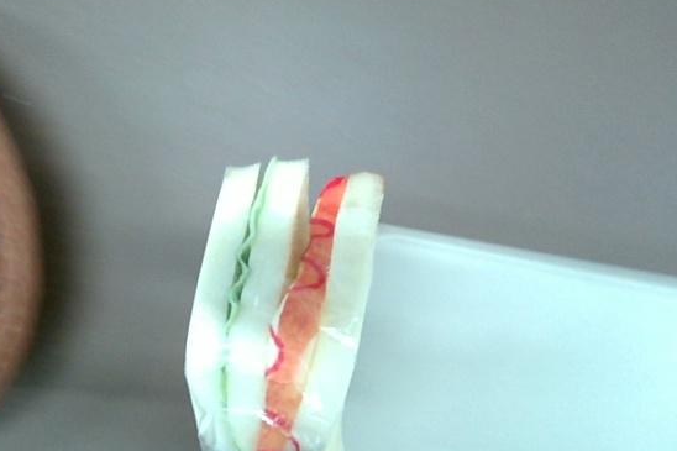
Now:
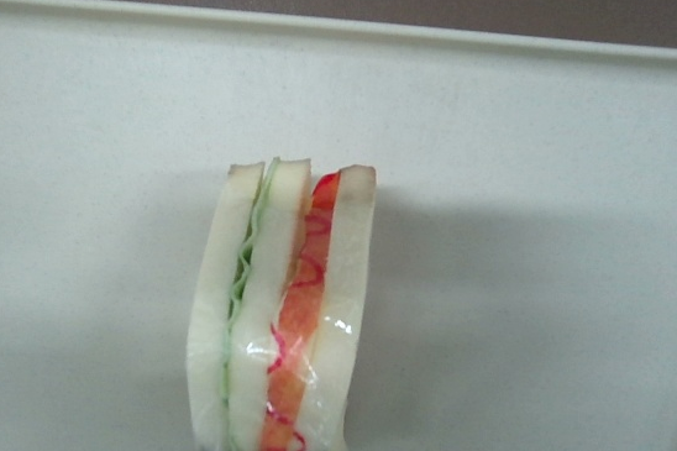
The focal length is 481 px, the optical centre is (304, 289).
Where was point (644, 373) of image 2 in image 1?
out of view
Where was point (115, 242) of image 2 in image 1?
[452, 377]
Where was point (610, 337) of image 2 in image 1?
out of view
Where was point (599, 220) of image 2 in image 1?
out of view
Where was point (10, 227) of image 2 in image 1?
[387, 361]
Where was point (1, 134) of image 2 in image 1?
[401, 306]
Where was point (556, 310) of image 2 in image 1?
out of view
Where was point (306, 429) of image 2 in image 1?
moved
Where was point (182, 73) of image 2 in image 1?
[523, 284]
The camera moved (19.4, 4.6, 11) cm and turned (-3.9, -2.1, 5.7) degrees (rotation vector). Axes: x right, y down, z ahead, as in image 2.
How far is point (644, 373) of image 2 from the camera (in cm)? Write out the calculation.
Match in image 1: out of view, so can't triangulate
Depth by eye: about 21.9 cm
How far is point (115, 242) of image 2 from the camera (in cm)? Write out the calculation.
Match in image 1: (452, 377)
Lens distortion: small
Corrected for the turn = (452, 377) rotated by (3.9, 2.1, -5.7) degrees = (477, 328)
Shift in x = 477 - 115 = 362 px
Pixels from centre = 477 - 304 = 173 px
Depth = (focal length * move right - pixels from centre * move ahead) / shift = (481 * 19.4 - 173 * 11) / 362 = (9331.4 - 1903) / 362 = 7428.4 / 362 = 20.5 cm
